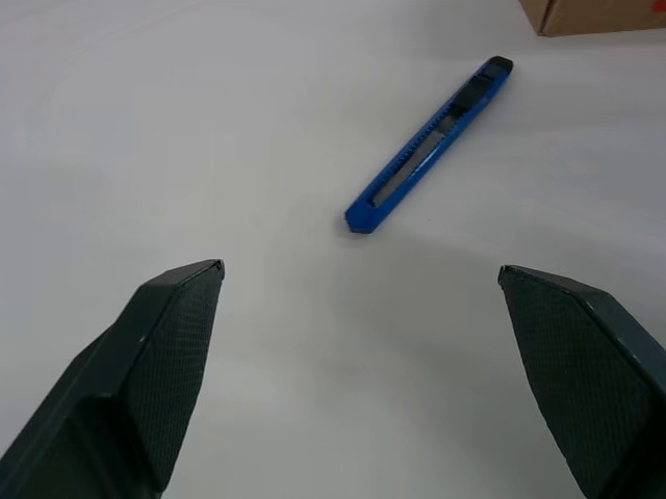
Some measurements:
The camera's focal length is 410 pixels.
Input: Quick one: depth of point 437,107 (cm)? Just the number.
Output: 21.5
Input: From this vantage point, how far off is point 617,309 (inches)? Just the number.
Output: 2.7
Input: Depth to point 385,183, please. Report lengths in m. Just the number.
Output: 0.182
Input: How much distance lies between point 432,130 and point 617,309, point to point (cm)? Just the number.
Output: 14.2
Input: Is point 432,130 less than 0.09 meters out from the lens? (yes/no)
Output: No.
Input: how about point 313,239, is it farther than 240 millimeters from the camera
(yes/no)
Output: No.
